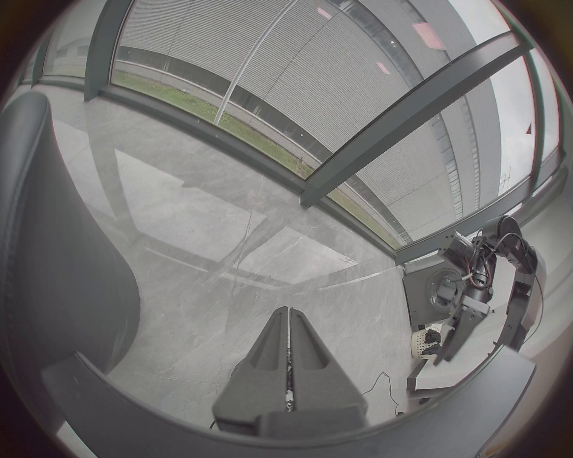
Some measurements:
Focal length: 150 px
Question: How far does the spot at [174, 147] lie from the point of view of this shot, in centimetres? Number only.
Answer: 53.5

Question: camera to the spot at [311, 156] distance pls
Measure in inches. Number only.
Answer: 31.9

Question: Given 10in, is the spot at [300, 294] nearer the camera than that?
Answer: nope

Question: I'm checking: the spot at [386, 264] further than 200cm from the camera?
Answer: nope

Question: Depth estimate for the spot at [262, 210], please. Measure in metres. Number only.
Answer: 0.700

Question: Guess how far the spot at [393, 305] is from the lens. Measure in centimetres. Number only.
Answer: 114.3

